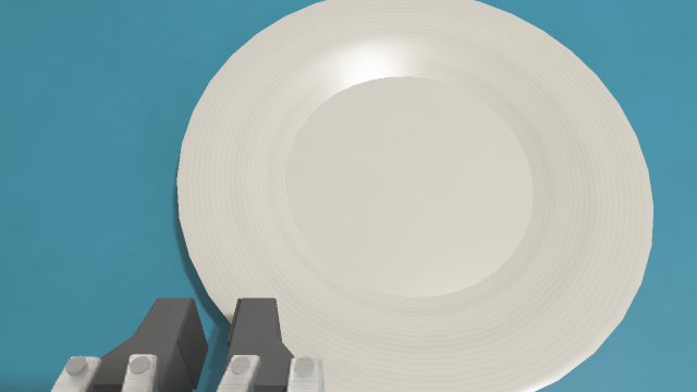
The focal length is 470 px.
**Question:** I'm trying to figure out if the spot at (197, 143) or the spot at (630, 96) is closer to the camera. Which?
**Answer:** spot at (197, 143)

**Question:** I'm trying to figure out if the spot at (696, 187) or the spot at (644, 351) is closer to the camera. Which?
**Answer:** spot at (644, 351)

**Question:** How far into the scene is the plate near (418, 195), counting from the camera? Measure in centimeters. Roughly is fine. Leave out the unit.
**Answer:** 19

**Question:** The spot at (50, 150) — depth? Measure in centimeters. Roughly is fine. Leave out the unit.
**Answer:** 20

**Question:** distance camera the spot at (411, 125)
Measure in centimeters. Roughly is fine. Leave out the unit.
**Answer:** 20

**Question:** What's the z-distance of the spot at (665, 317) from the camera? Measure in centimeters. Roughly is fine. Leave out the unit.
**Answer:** 17

